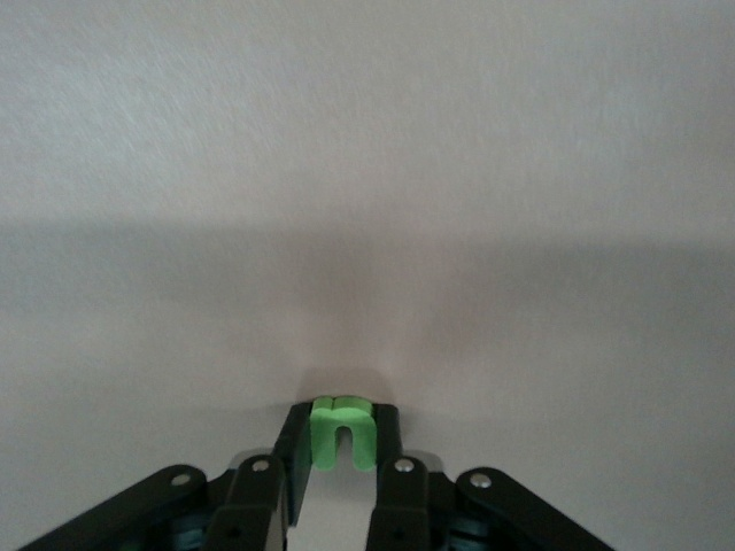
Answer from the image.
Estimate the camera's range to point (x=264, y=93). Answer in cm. 13.6 centimeters
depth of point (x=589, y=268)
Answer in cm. 14.3 centimeters
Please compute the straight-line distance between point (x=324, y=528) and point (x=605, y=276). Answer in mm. 133 millimeters
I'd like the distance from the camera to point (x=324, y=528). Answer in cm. 16.3 centimeters
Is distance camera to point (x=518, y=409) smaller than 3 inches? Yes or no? no
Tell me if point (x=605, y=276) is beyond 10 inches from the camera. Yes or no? no
